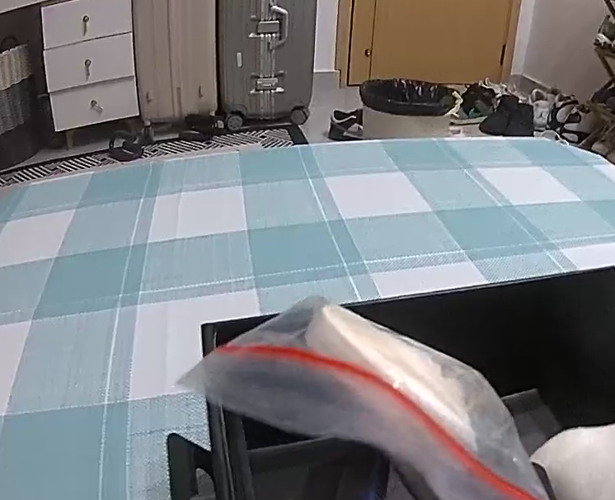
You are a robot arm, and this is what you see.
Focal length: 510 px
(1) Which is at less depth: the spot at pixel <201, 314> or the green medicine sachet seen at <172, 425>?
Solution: No green medicine sachet visible.
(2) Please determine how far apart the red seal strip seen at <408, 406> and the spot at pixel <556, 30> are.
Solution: Around 253.5 centimeters.
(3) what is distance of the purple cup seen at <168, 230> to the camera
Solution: No purple cup in view.
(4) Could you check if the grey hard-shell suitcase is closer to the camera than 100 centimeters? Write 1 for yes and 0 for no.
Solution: 0
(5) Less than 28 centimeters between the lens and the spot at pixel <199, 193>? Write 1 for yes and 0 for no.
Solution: 0
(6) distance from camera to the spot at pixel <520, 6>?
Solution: Around 222.8 centimeters.
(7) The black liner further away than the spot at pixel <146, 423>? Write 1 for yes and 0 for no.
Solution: 1
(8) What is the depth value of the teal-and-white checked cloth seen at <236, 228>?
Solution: Around 37.6 centimeters.
